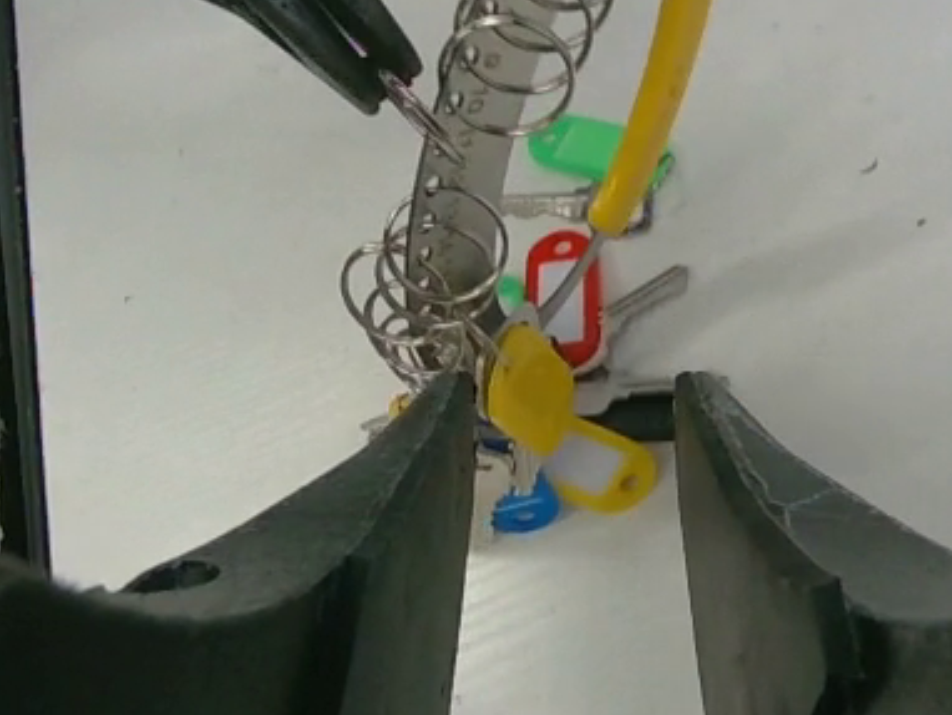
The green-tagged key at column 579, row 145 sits 17.0 centimeters from the gripper's fingertips.
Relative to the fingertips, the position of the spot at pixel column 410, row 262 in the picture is higher.
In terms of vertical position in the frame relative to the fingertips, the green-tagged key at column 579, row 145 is further up.
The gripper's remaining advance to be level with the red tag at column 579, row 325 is 8.7 centimeters.
